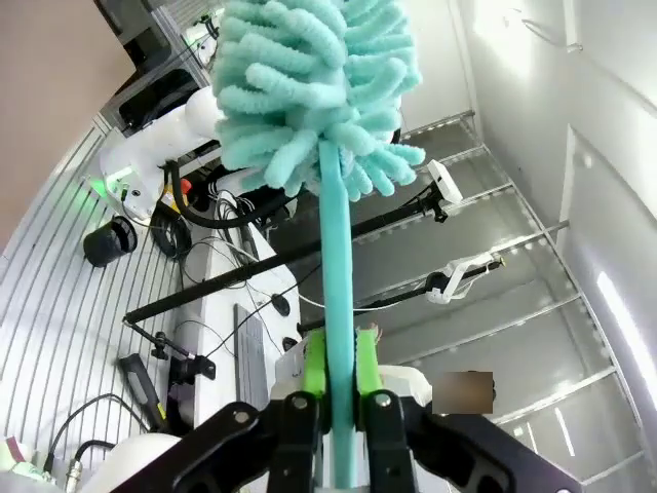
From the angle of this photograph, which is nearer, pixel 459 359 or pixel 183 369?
pixel 183 369

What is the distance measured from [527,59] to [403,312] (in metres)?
2.161

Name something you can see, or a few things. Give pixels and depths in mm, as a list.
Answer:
- duster [313, 91]: 118 mm

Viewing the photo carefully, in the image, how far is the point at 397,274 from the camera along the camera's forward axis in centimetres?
303.0

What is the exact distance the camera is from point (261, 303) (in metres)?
1.217

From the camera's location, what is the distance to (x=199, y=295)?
0.581 m

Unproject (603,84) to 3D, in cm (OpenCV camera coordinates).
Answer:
(147.3, -90.1, 146.3)

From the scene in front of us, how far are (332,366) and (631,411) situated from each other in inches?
102.38

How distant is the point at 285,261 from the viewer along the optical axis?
1.845 feet

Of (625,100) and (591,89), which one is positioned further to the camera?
(591,89)

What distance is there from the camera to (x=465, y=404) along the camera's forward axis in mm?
1333

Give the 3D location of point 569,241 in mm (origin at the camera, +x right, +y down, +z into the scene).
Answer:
(1886, -81, 2505)

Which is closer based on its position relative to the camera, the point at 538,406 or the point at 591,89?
the point at 591,89

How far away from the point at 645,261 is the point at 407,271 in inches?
73.04

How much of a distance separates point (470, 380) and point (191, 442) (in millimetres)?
1536

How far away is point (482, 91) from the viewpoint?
11.168 feet

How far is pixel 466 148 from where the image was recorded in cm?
369.3

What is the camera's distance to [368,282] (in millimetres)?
3115
